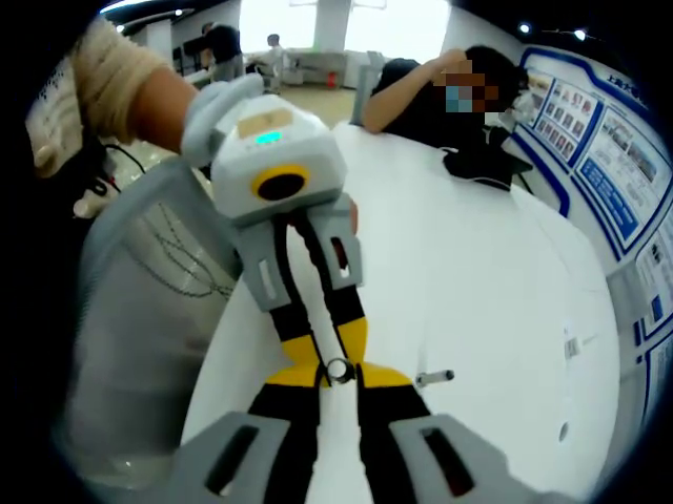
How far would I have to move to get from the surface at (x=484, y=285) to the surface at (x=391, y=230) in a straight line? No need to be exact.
Roughly 17 cm in a straight line.
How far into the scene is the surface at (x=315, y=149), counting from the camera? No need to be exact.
Looks like 8 cm.
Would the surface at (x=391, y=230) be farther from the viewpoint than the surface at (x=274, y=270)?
Yes.
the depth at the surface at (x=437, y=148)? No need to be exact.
54 cm, roughly.
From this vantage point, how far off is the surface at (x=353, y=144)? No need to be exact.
47 cm or so.
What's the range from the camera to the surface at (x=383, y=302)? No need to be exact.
Depth: 26 cm.
